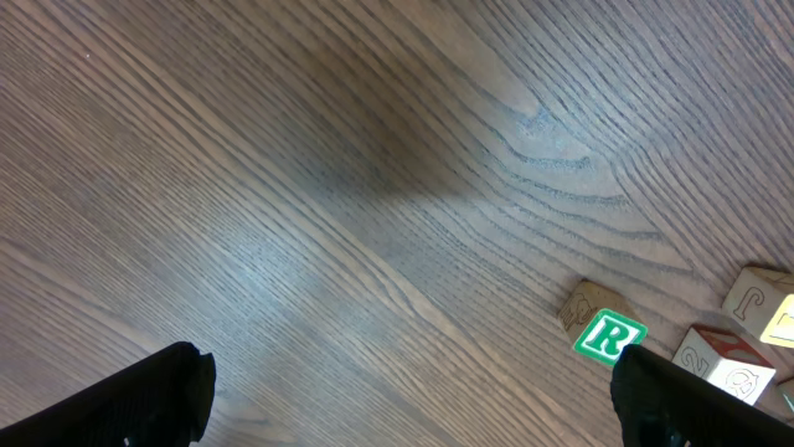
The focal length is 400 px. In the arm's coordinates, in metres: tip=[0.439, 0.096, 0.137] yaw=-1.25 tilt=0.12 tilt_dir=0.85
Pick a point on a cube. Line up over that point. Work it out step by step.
Cube: pixel (715, 354)
Spot straight below the gripper: (413, 197)
Error right in the image: about 0.171 m
Error up in the image: about -0.078 m
Image right, in the arm's axes = (cos(yaw), sin(yaw)) = (cos(-1.25), sin(-1.25)) = (0.315, -0.949)
Image up, in the arm's axes = (-sin(yaw), cos(yaw)) = (0.949, 0.315)
Move = error right * image right + error up * image up = 0.171 * (0.315, -0.949) + (-0.078) * (0.949, 0.315) = (-0.020, -0.187) m
Target = tip + move = (0.439, 0.096) + (-0.020, -0.187) = (0.419, -0.091) m
Distance to move = sqrt((-0.020)^2 + (-0.187)^2) = 0.188 m
Lined up before the move (within 0.02 m)? 0.188 >= 0.02, so no
